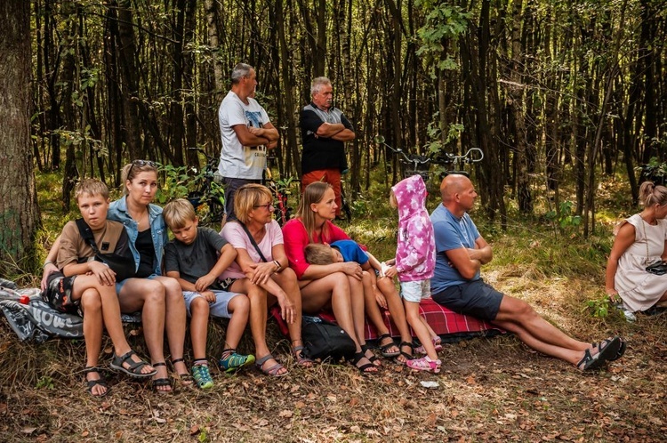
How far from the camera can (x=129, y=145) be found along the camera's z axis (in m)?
8.03

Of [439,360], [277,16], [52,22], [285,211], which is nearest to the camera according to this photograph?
[439,360]

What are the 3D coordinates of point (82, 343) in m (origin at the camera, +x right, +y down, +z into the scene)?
(-1.55, 0.76, 4.24)

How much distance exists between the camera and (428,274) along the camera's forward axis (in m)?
4.83

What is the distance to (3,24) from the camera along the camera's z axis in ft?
16.1

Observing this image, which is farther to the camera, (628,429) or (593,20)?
(593,20)

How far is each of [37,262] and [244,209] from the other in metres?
1.65

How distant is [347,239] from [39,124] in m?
9.89

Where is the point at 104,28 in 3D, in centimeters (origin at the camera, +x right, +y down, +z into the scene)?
(-360, -303, 1079)

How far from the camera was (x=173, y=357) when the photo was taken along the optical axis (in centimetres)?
423

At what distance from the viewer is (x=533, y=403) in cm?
433

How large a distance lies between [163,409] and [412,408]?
4.80ft

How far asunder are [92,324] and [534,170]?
7.83 metres

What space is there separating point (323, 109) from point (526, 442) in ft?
14.1

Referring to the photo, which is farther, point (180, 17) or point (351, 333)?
point (180, 17)

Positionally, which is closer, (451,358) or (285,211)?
(451,358)

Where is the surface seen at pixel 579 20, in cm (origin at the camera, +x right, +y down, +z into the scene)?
(326, -266, 911)

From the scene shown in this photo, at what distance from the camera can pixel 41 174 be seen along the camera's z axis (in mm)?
12133

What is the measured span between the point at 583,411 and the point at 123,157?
1181cm

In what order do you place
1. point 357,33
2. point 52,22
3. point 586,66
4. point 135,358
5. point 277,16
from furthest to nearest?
point 357,33, point 52,22, point 586,66, point 277,16, point 135,358

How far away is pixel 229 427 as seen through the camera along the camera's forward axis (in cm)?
380

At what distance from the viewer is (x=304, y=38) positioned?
42.9 feet

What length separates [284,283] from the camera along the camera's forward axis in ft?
14.9
